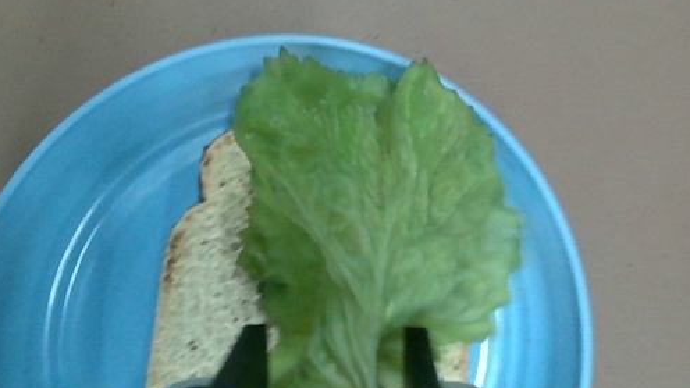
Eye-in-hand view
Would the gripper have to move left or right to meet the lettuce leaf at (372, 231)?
right
